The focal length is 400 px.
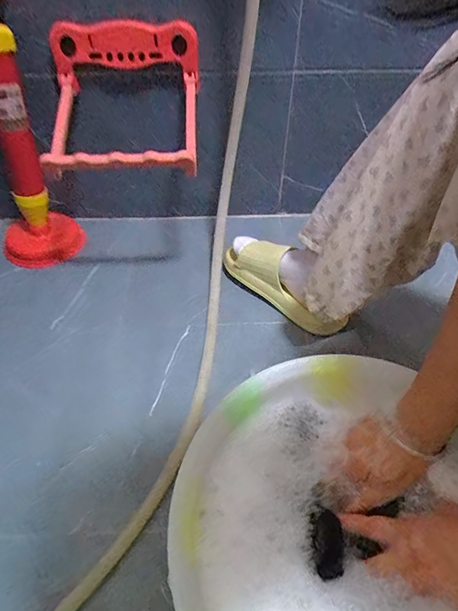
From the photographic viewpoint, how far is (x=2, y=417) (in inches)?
21.79

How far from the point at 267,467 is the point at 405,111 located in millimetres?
401

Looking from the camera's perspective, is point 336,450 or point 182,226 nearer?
point 336,450

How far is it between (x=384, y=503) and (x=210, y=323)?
0.345 metres

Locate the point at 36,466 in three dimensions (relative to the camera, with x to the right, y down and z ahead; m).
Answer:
(-0.246, 0.205, 0.510)

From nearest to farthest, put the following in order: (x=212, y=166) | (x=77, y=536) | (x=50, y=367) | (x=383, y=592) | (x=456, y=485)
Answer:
(x=383, y=592)
(x=456, y=485)
(x=77, y=536)
(x=50, y=367)
(x=212, y=166)

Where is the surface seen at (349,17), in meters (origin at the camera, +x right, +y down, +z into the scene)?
(0.188, -0.450, 0.624)

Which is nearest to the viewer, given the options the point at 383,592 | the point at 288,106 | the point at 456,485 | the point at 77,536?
the point at 383,592

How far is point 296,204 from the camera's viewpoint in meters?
0.862

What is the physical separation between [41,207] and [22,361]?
0.986 ft

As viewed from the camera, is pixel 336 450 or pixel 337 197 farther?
pixel 337 197

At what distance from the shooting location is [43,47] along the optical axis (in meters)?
0.691

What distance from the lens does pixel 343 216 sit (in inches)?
18.98

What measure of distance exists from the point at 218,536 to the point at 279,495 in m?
0.070

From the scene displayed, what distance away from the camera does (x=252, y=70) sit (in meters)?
0.628

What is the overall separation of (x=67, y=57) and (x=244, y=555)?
2.353 ft

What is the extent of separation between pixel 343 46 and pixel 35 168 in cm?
64.0

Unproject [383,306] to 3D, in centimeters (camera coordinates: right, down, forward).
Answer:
(25.8, 0.1, 66.8)

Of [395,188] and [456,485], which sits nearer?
[456,485]

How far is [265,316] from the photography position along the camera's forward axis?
665 millimetres

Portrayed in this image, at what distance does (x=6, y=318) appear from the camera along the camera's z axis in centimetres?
66.1

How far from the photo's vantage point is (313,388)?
472mm

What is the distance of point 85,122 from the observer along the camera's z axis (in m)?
0.666
